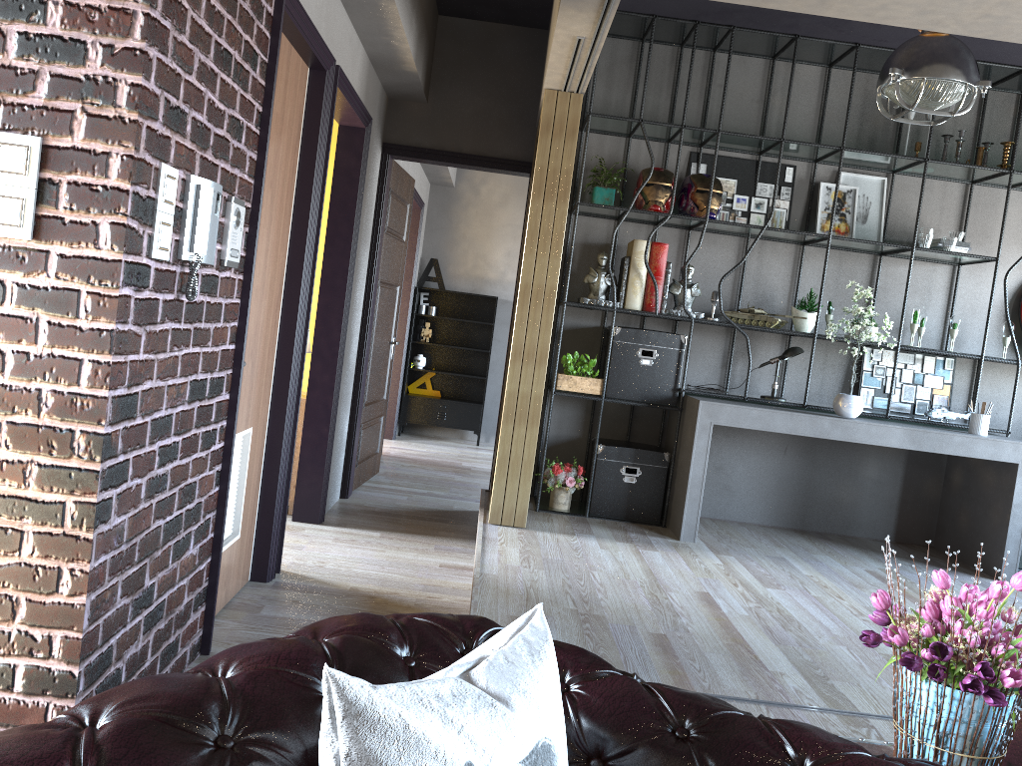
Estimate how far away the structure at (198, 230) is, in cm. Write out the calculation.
Edge pixels: (205, 178), (192, 301)
Actual size ≈ 38.3 cm
Size in pixels = √((205 - 192)² + (301 - 178)²) = 124 px
Focal length ≈ 880 px
Depth = focal length · actual size / size in pixels = 880 · 38.3 / 124 = 271.8 cm
